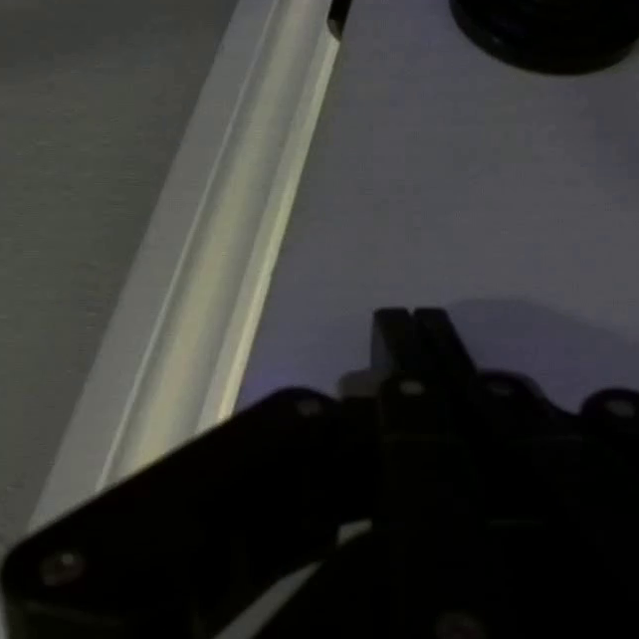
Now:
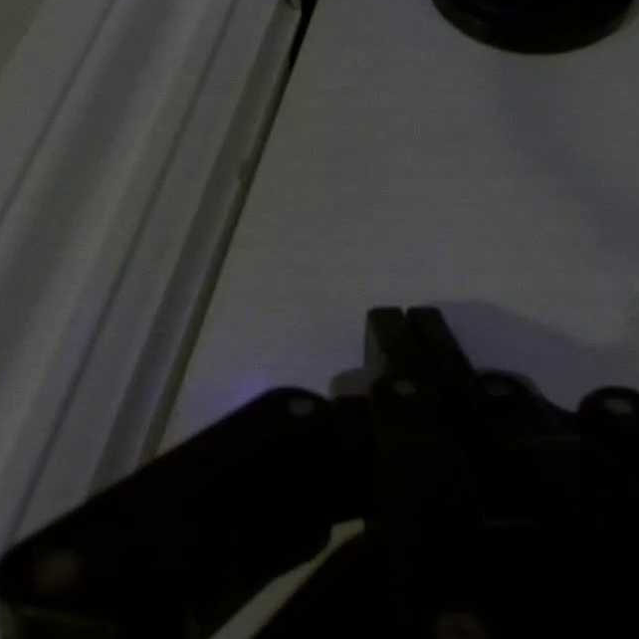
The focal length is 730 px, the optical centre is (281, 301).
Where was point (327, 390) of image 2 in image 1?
moved
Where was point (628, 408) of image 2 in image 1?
on the gripper
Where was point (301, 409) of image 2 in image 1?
on the gripper
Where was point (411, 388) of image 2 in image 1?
on the gripper
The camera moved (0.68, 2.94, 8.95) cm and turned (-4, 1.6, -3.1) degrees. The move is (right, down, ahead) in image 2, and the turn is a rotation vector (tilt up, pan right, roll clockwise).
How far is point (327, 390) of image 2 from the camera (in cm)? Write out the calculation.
In image 1: it moved, so can't triangulate
Depth ≈ 17.3 cm
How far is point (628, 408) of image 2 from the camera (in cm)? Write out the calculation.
In image 1: it moves with the camera, so can't triangulate
Depth ≈ 12.0 cm
